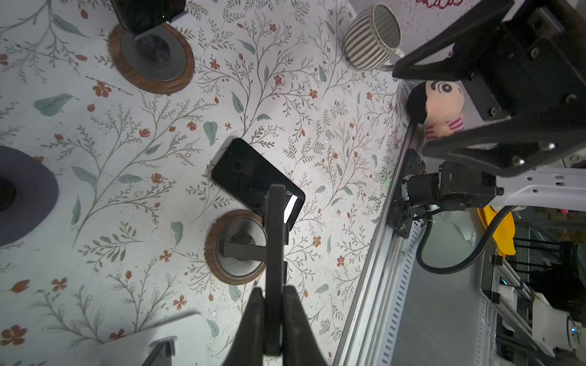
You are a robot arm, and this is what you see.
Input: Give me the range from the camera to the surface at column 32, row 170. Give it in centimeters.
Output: 20.0 centimeters.
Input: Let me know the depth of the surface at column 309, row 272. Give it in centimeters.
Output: 33.5 centimeters.
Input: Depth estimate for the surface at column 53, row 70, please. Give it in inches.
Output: 8.6 inches.
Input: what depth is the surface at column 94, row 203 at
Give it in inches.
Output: 8.7 inches.
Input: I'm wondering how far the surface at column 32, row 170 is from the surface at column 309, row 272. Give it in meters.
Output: 0.356 meters.
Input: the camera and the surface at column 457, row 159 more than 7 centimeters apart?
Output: Yes.
